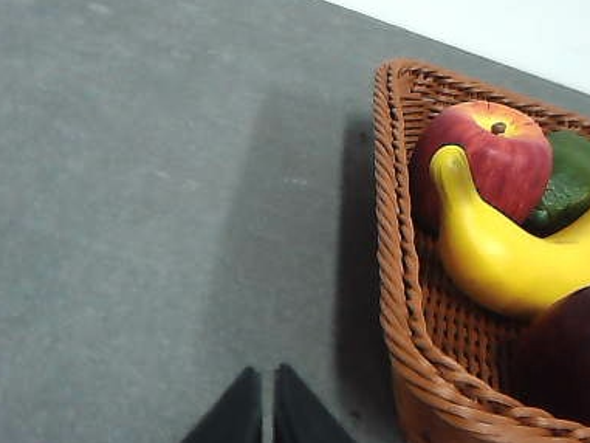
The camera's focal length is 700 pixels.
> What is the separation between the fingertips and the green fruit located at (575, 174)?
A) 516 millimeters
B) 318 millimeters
B
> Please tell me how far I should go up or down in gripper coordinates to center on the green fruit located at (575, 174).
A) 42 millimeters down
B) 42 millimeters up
A
